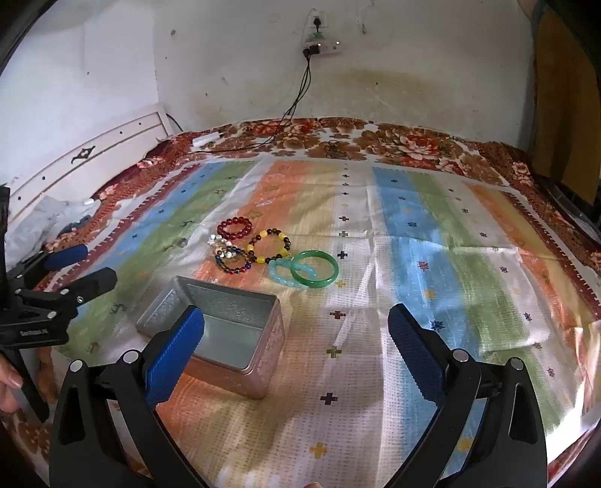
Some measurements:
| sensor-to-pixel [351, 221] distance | 450 mm |
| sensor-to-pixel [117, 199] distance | 621 mm |
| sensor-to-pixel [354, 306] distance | 296 mm |
